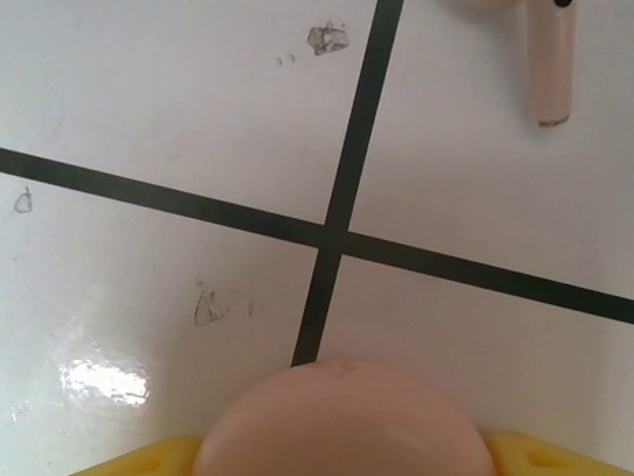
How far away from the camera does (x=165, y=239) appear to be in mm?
90

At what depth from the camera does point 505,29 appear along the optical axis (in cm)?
8.2

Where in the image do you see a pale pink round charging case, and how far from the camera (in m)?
(345, 405), 0.075 m

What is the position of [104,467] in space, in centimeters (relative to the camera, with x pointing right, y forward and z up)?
(-3.1, 7.8, -3.4)

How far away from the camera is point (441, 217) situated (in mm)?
86

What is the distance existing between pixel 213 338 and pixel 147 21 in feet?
0.17

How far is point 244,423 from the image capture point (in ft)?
0.25

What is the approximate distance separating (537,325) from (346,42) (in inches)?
2.16

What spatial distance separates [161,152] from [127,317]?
1.12 inches

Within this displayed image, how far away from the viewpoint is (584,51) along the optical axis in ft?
0.27

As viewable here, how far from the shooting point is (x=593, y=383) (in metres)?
0.09

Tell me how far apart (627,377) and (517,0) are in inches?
2.47

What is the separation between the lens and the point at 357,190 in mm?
87

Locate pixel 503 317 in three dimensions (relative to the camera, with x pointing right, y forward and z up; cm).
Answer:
(3.1, 8.8, -1.3)

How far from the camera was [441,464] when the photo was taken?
0.07 m

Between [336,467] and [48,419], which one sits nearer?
[336,467]
